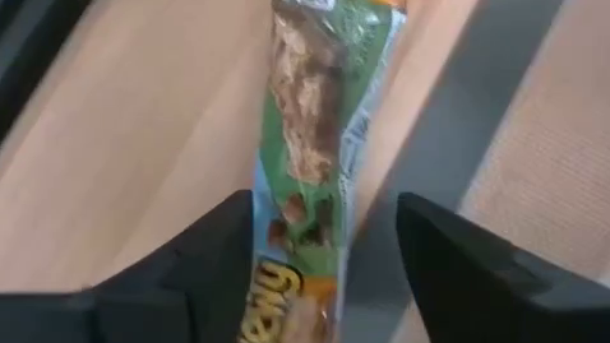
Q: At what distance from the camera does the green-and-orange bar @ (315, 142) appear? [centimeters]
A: Roughly 9.2 centimeters.
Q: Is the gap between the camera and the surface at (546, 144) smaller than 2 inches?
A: no
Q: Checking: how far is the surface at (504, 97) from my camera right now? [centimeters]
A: It's about 11.8 centimeters away.
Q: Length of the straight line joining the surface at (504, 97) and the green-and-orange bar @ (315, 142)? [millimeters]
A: I'd say 62 millimeters.
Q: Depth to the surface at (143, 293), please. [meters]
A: Somewhere near 0.058 meters.
